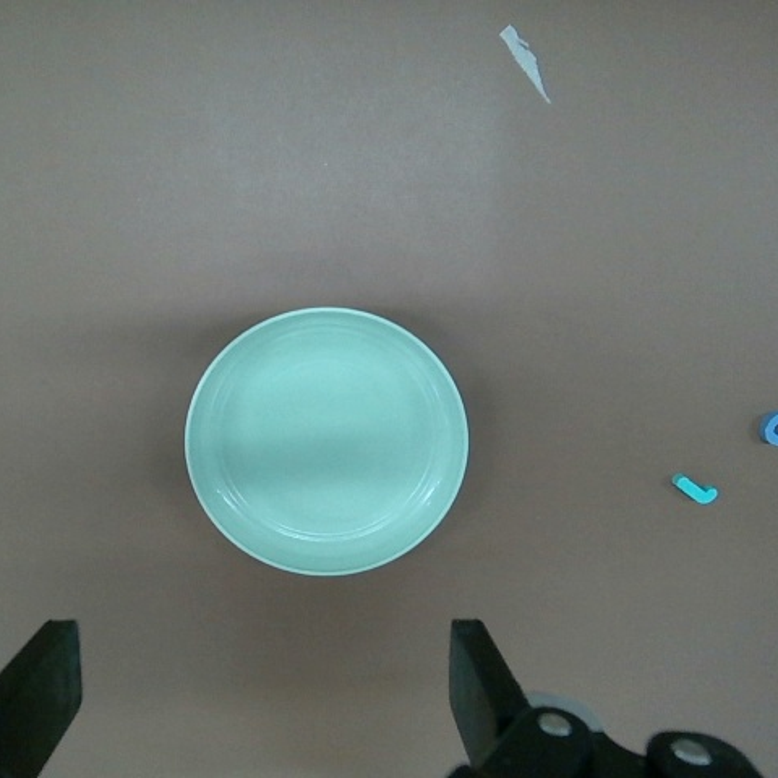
Input: How much more forward travel do the fingers need to be level with the white scrap at (522, 55)? Give it in centimetres. Return JSON.
Output: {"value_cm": 25.9}
Input: How far are the tips of the gripper jaws from the green plate at (328, 422)? Give it in centimetres. Return JSON.
Output: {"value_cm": 29.7}
Input: How far must the end effector travel sideways and vertically to aim directly at the white scrap at (522, 55)? Give it in centimetres. Return JSON. Use signs: + is left and up.
Output: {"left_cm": -14.8, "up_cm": 25.8}
